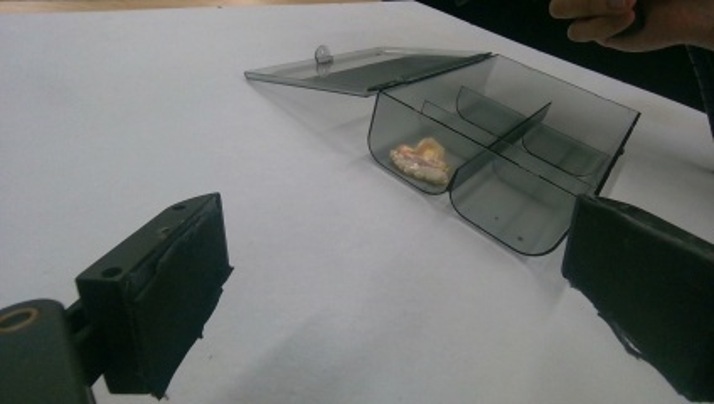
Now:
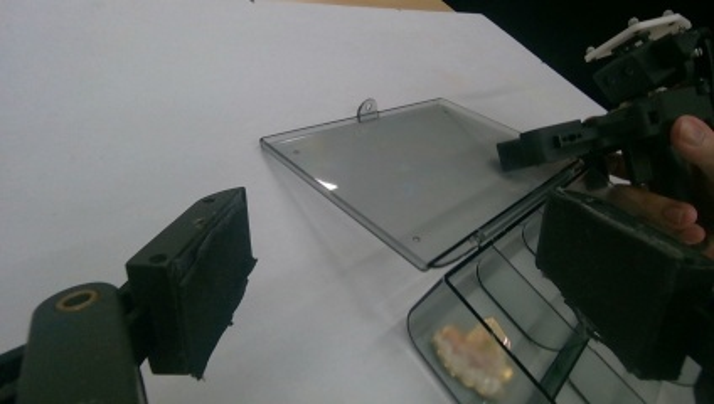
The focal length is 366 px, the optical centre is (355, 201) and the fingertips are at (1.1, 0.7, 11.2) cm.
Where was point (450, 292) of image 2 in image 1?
[386, 98]
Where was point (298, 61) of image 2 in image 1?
[263, 34]
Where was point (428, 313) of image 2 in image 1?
[381, 133]
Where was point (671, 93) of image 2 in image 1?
out of view
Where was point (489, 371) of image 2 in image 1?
[433, 165]
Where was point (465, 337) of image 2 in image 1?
[414, 149]
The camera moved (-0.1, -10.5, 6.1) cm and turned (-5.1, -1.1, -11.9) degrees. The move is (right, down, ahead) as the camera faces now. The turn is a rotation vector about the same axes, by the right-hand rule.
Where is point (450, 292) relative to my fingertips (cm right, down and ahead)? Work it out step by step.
Same point in image 1: (386, 98)
Lens distortion: small
Without the rotation = (386, 98) rotated by (5.1, 1.1, 11.9) degrees = (419, 72)
Shift in y = 72 - 292 = -220 px
Pixels from centre = 72 - 201 = -129 px
Depth = (focal length * move down - pixels from centre * move ahead) / shift = (366 * (-10.5) - (-129) * 6.1) / (-220) = (-3843 - (-786.9)) / (-220) = -3056.1 / (-220) = 13.9 cm
Right of the camera = (x - centre x) * depth / focal length = (450 - 355) * 13.9 / 366 = 3.6 cm
Down from the camera = (y - centre y) * depth / focal length = (292 - 201) * 13.9 / 366 = 3.5 cm
From the fingertips = (right, down, depth) - fingertips = (3.6, 3.5, 13.9) - (1.1, 0.7, 11.2) = (2.5, 2.8, 2.7) cm
Between the fingers? no
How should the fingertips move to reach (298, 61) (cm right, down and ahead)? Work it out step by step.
Same point in image 1: (263, 34)
Lens distortion: small
Without the rotation = (263, 34) rotated by (5.1, 1.1, 11.9) degrees = (308, -22)
Shift in y = -22 - 61 = -83 px
Pixels from centre = -22 - 201 = -223 px
Depth = (focal length * move down - pixels from centre * move ahead) / shift = (366 * (-10.5) - (-223) * 6.1) / (-83) = (-3843 - (-1360.3)) / (-83) = -2482.7 / (-83) = 29.9 cm
Right of the camera = (x - centre x) * depth / focal length = (298 - 355) * 29.9 / 366 = -4.7 cm
Down from the camera = (y - centre y) * depth / focal length = (61 - 201) * 29.9 / 366 = -11.4 cm
From the fingertips = (right, down, depth) - fingertips = (-4.7, -11.4, 29.9) - (1.1, 0.7, 11.2) = (-5.8, -12.1, 18.7) cm
Between the fingers? no
